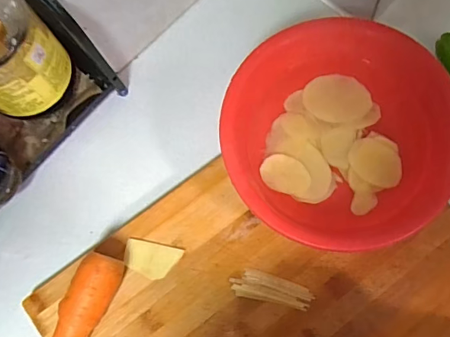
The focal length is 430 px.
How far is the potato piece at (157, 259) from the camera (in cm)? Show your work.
Edges: (126, 243), (182, 256)
Real size: about 6.0 cm
Size in the image = sqrt((182 - 126)^2 + (256 - 243)^2) = 57 px
Depth = focal length * real size / size in the image = 430 * 6.0 / 57 = 45.3 cm
